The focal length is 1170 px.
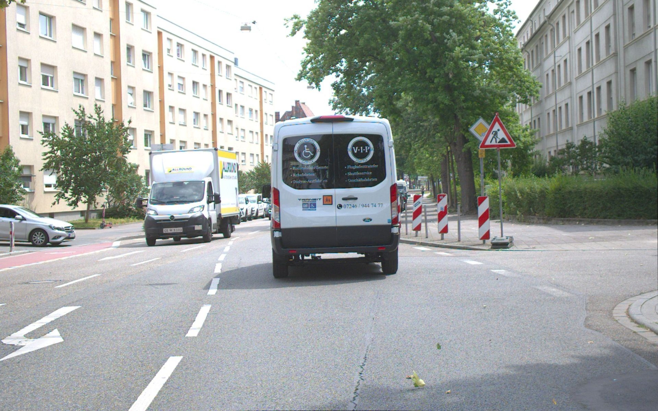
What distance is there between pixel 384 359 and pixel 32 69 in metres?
53.3

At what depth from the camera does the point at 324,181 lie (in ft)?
57.2

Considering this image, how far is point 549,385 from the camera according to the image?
346 inches

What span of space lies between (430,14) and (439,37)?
3.47ft

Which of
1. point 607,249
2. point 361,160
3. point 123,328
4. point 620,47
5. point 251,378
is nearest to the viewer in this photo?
point 251,378

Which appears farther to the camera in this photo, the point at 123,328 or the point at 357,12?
the point at 357,12

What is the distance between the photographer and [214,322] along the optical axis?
42.4 ft

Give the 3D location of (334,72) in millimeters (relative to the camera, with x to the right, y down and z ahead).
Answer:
(395, -6344, 58295)

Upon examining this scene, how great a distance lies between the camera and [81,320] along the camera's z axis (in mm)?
13469

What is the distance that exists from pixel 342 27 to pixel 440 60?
16.2 ft

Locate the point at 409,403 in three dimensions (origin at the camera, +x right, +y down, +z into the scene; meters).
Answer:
(0.57, 1.38, 8.09)

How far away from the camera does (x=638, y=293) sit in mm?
14851

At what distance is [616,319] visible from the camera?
12545 mm

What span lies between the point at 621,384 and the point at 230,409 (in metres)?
2.96

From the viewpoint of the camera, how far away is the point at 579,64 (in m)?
78.9

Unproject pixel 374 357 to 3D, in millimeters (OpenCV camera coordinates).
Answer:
(411, 1347, 10177)

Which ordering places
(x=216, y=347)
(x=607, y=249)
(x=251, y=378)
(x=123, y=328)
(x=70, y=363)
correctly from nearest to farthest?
(x=251, y=378), (x=70, y=363), (x=216, y=347), (x=123, y=328), (x=607, y=249)

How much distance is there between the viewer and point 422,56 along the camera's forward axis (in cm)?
5379

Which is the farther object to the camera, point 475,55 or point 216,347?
point 475,55

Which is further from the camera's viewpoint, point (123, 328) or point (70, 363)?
point (123, 328)

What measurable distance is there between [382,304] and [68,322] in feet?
12.4

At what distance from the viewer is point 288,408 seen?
8.00 meters

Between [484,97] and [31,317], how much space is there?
41355 millimetres
